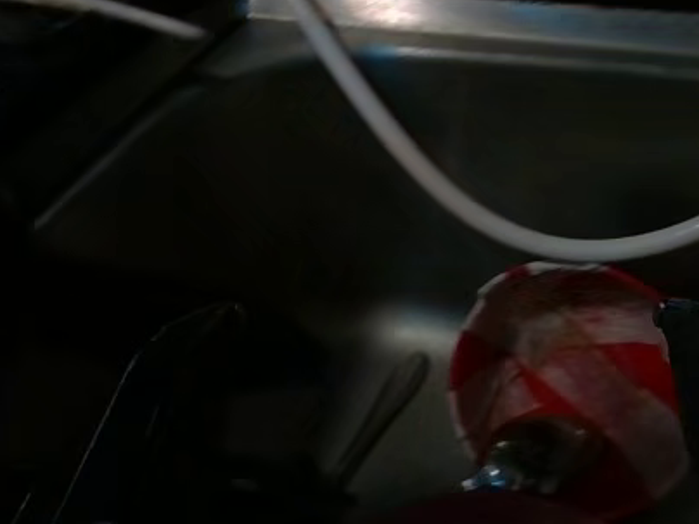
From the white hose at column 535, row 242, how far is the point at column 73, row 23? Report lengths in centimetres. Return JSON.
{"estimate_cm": 22.5}

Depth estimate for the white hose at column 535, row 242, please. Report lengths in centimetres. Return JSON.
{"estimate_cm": 32.0}

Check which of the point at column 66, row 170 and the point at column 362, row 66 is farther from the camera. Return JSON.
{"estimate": "point at column 362, row 66"}

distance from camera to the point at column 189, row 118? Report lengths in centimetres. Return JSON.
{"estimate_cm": 31.3}

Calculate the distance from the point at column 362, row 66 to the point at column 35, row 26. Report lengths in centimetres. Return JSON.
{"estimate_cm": 14.3}

